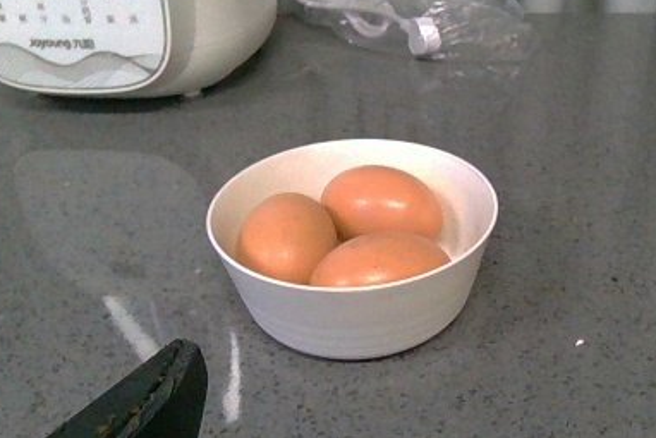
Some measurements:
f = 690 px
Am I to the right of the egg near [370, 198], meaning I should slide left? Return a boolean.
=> True
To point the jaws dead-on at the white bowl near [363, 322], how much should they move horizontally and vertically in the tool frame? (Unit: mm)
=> 27 mm left, 88 mm down
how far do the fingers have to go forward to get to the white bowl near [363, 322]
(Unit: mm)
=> 114 mm
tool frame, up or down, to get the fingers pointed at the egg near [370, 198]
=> Down
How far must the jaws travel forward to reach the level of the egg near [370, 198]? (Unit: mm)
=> 185 mm
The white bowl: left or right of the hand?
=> Left
